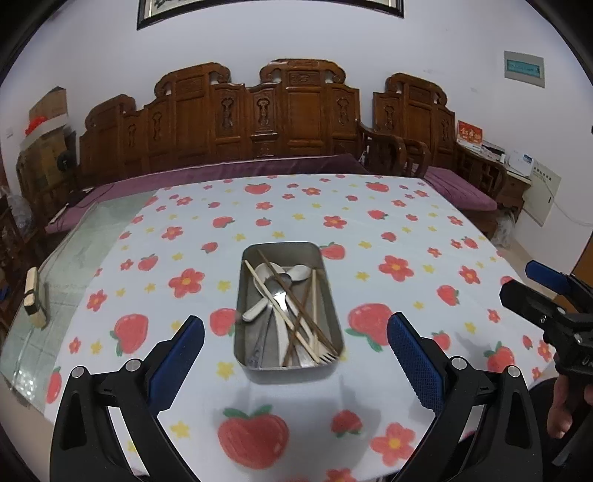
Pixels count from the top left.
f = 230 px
From the viewpoint of this photo, the surface at (460, 322) is 11.7 inches away.
From the viewpoint of this photo, the surface at (215, 226) is 19.9 inches away.
From the viewpoint of this photo, the surface at (462, 240) is 18.8 inches away.
From the viewpoint of this photo, the surface at (294, 376) is 9.0 inches away.
From the viewpoint of this photo, the surface at (465, 176) is 47.9 inches away.
